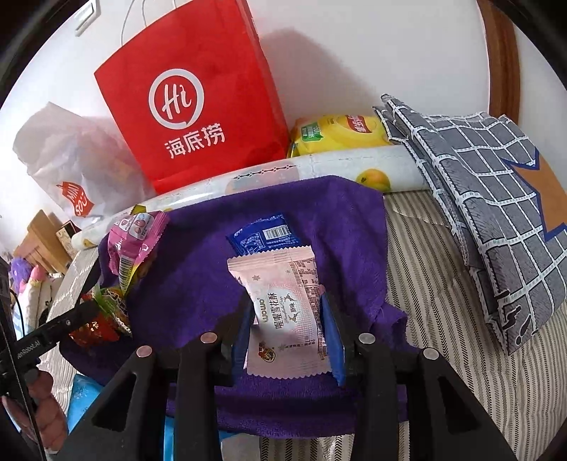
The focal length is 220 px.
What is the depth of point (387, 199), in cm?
22.5
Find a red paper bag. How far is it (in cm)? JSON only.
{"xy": [190, 93], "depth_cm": 19.4}
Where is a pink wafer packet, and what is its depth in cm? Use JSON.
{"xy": [133, 237], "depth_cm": 18.3}
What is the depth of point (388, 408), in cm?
4.3
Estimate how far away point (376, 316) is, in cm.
10.4
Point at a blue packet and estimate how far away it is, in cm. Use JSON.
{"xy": [270, 232], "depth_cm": 19.8}
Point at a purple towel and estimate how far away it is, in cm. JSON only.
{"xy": [187, 288], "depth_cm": 19.3}
